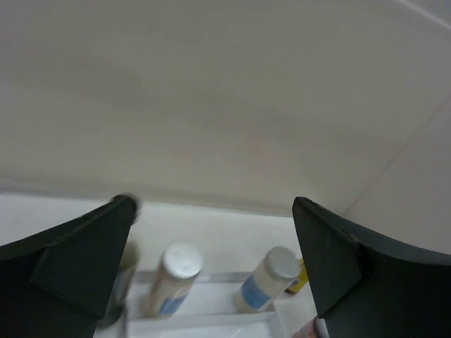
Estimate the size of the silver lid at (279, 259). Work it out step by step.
Physical size ≈ 5.5 cm
Endpoints: (272, 249), (293, 279)
Size in the image = √((293 - 272)² + (279 - 249)²) = 37 px
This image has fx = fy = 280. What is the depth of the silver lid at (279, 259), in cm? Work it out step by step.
Depth = focal length · physical size / size in the image = 280 · 5.5 / 37 = 41.6 cm
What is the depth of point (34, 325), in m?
0.076
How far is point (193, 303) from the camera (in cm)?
49.0
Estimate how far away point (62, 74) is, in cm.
44.2
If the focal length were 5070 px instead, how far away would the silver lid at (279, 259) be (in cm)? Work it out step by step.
Depth = focal length · physical size / size in the image = 5070 · 5.5 / 37 = 753.6 cm
